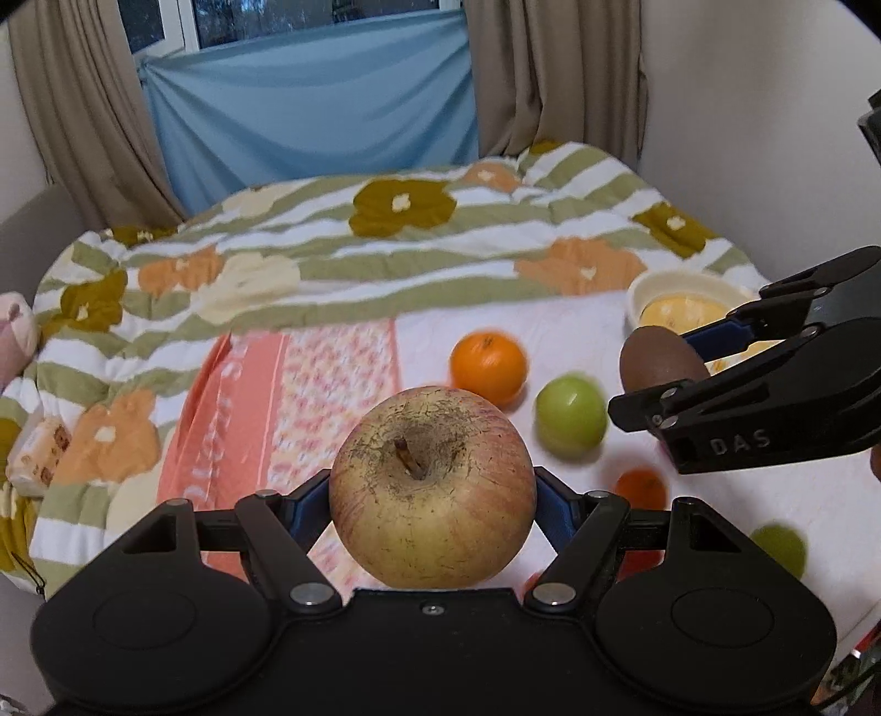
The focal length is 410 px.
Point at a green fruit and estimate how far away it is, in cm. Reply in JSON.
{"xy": [570, 413], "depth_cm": 25.4}
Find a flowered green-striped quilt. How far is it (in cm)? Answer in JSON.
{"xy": [342, 259], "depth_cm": 79.3}
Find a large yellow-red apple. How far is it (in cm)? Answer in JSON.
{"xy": [433, 488], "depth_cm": 11.3}
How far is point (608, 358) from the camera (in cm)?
34.1
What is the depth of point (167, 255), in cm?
88.9
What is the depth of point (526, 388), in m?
0.33
